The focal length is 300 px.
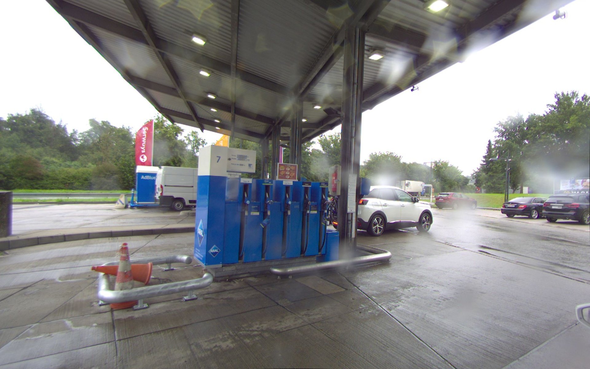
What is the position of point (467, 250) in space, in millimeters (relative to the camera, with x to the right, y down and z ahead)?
(4136, 1476, 7352)

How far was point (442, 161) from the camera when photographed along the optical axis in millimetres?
77112

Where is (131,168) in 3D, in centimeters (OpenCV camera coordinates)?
(-2157, -230, 3940)

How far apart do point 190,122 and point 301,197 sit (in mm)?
21261

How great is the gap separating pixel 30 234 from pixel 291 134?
8.45 meters

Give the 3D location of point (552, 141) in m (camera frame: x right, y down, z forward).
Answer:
(36.25, -6.15, 43.07)

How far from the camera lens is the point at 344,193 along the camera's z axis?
6399mm

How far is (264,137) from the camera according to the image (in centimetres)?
2355

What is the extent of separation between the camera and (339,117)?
20.8 ft

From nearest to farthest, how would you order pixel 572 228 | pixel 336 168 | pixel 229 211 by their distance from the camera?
pixel 229 211 → pixel 336 168 → pixel 572 228

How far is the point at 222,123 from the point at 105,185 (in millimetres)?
24772

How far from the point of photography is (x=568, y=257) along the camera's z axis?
22.3 feet

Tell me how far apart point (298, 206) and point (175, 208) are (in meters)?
13.5

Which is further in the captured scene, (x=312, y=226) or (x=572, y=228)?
(x=572, y=228)

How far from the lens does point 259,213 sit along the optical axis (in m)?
5.06

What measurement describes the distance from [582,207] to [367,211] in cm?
1529

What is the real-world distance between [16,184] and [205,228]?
41308 millimetres

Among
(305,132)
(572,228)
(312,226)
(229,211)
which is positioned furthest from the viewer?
(305,132)

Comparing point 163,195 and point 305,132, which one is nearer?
point 163,195

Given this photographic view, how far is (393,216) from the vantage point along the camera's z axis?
10038 millimetres

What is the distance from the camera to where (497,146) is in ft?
166

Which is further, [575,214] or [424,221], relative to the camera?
[575,214]

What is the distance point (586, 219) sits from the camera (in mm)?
17624
